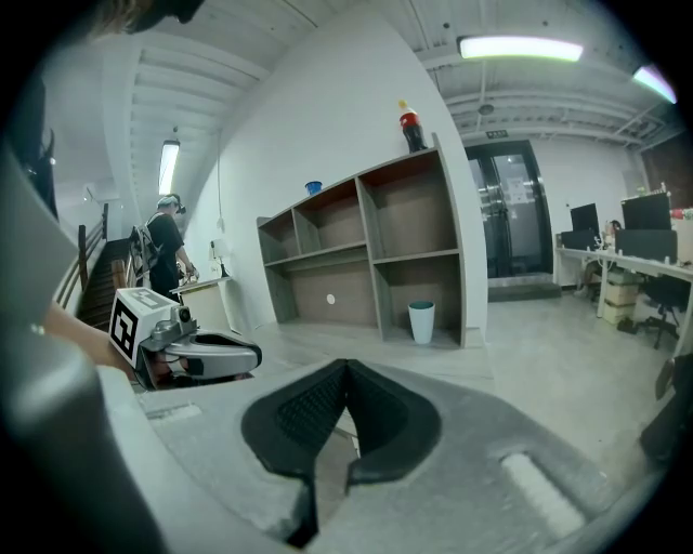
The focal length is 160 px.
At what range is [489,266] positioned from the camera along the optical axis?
2.371m

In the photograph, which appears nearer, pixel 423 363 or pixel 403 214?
pixel 423 363

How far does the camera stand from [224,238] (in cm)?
139.8

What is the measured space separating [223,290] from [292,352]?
1684 mm

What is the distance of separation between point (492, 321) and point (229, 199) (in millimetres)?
3194

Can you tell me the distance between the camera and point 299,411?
5.7cm

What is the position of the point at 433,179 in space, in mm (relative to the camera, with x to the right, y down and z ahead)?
(284, -325, 455)

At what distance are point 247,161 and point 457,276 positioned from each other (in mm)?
1533

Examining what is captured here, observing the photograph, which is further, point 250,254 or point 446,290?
point 250,254

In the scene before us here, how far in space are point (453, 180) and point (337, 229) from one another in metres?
0.479

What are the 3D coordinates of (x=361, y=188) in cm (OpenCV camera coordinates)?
(4.3, -27.8, 47.5)

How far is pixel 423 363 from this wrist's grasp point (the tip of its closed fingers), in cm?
38.5

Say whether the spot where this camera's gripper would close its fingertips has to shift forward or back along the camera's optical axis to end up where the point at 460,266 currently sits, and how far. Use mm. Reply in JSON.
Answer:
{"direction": "forward", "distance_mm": 260}

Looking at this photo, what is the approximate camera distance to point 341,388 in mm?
95

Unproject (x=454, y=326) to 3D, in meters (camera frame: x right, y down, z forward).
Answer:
(0.379, 0.175, 0.507)

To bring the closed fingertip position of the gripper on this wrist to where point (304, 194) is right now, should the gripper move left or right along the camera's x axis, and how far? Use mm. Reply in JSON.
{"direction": "left", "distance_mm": 206}

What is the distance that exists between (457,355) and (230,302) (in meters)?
2.027

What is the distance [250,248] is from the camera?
3.674 feet

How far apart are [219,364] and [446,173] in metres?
0.566

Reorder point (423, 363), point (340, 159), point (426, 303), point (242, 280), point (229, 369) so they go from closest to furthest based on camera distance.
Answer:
point (229, 369) < point (423, 363) < point (426, 303) < point (340, 159) < point (242, 280)

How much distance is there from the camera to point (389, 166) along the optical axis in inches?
16.30

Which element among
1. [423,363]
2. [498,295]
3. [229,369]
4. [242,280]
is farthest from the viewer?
[498,295]

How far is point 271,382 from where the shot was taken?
6.4cm

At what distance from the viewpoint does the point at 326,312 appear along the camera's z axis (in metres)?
0.823

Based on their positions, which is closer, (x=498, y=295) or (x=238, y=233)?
(x=238, y=233)

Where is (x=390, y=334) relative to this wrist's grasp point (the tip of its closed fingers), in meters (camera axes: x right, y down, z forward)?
(0.164, 0.159, 0.461)

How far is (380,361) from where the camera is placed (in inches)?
16.64
